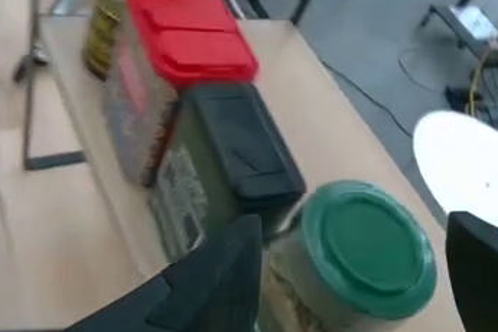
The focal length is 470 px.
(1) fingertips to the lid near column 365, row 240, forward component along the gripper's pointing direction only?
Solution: Roughly 2.2 cm.
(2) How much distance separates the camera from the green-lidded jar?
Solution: Roughly 12.4 cm.
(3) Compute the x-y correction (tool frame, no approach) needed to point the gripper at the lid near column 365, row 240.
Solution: Right by 0.4 cm, down by 1.5 cm.
